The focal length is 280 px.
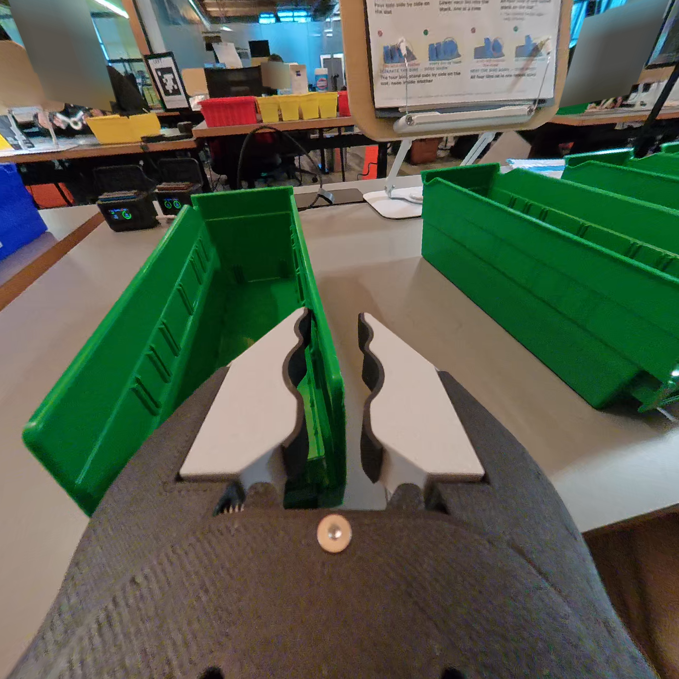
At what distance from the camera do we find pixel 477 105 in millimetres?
418

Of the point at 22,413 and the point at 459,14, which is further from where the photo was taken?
the point at 459,14

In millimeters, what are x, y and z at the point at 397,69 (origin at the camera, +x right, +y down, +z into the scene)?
(79, -367, 387)

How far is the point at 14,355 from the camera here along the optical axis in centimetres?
27.2

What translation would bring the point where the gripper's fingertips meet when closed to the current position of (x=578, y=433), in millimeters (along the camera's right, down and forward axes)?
(161, 77, 39)

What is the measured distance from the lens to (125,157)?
1.450 m

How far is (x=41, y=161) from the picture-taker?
4.719 feet

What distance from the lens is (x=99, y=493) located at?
0.369ft

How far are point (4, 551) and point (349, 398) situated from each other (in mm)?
211

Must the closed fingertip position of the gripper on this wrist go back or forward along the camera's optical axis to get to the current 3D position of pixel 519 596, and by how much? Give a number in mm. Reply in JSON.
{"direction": "back", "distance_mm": 109}

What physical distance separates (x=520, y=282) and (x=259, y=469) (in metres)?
0.254

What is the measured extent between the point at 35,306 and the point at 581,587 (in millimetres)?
499

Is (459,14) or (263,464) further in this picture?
(459,14)

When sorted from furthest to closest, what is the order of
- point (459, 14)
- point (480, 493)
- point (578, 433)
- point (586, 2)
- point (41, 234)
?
point (586, 2)
point (41, 234)
point (459, 14)
point (578, 433)
point (480, 493)

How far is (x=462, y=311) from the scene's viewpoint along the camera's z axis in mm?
297

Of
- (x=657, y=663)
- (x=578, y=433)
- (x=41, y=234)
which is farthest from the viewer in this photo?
(x=41, y=234)

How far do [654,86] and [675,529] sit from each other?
346.4cm

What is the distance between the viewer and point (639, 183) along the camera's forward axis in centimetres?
29.6

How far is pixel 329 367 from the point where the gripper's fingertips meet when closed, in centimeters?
4.6

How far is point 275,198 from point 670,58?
1.540 m

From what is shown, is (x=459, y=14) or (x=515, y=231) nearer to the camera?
(x=515, y=231)

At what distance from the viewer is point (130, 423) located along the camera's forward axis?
136mm

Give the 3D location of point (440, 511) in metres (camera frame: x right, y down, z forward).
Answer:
(0.022, 0.038, 0.063)

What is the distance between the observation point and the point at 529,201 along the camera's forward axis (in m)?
0.313

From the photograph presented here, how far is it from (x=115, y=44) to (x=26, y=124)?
5138mm

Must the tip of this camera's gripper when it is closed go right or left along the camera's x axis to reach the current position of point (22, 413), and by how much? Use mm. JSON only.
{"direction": "left", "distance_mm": 247}

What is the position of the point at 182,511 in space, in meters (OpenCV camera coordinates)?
(-0.031, 0.034, 0.057)
